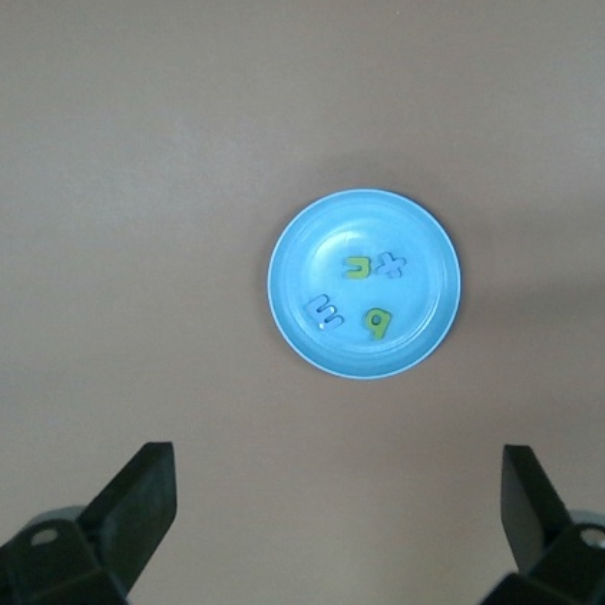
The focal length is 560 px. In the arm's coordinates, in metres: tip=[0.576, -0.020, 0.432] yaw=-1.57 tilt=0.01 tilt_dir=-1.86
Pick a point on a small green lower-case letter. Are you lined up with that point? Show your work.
Small green lower-case letter: at (376, 318)
Where the gripper would land: (359, 288)
Gap right in the image ≈ 0.017 m
Gap up in the image ≈ -0.034 m
Image right, in the arm's axes = (cos(yaw), sin(yaw)) = (cos(-1.57), sin(-1.57)) = (0.001, -1.000)
Image up, in the arm's axes = (-sin(yaw), cos(yaw)) = (1.000, 0.001)
Move = gap right · image right + gap up · image up = 0.017 · (0.001, -1.000) + (-0.034) · (1.000, 0.001) = (-0.034, -0.017) m
Goal = tip + move = (0.576, -0.020) + (-0.034, -0.017) = (0.542, -0.037) m
Distance to move = √((-0.034)² + (-0.017)²) = 0.038 m
Lined up (within 0.02 m)? 0.038 ≥ 0.02, so no
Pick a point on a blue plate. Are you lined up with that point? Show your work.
Blue plate: at (363, 283)
Where the gripper would land: (359, 288)
Gap right in the image ≈ 0.004 m
Gap up in the image ≈ 0.006 m
Image right, in the arm's axes = (cos(yaw), sin(yaw)) = (cos(-1.57), sin(-1.57)) = (0.001, -1.000)
Image up, in the arm's axes = (-sin(yaw), cos(yaw)) = (1.000, 0.001)
Move = gap right · image right + gap up · image up = 0.004 · (0.001, -1.000) + 0.006 · (1.000, 0.001) = (0.006, -0.004) m
Goal = tip + move = (0.576, -0.020) + (0.006, -0.004) = (0.582, -0.024) m
Distance to move = √(0.006² + (-0.004)²) = 0.007 m
Lined up (within 0.02 m)? 0.007 < 0.02, so yes
